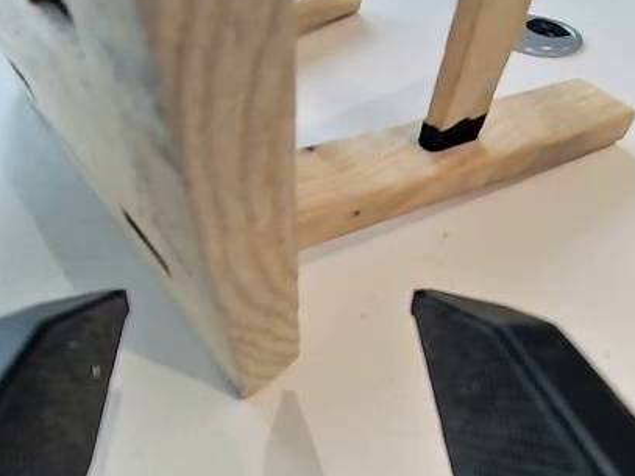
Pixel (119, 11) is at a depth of 6.9 cm.
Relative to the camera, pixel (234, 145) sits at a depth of 8.5 cm.
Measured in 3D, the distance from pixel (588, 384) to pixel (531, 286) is 13.8 cm.
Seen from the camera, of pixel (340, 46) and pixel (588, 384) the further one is pixel (340, 46).
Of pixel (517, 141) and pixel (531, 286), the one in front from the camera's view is pixel (531, 286).
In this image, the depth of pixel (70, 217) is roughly 19.8 cm.
